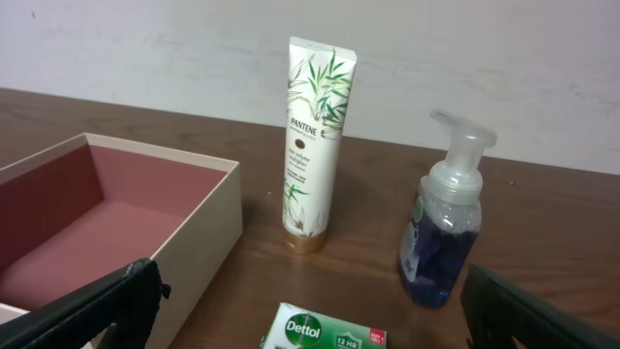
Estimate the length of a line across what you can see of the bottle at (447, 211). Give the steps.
Real size ~ 5.4 cm
Edge pixels: (415, 204), (480, 219)
Size in the image = sqrt((480 - 415)**2 + (219 - 204)**2) = 67 px
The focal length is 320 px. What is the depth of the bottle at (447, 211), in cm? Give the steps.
Distance from the camera = focal length * real size / size in the image = 320 * 5.4 / 67 = 25.8 cm
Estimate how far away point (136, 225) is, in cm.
35.7
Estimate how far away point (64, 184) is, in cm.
33.0
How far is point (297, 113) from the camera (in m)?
0.275
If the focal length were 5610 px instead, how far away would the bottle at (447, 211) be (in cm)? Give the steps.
Distance from the camera = focal length * real size / size in the image = 5610 * 5.4 / 67 = 452.1 cm
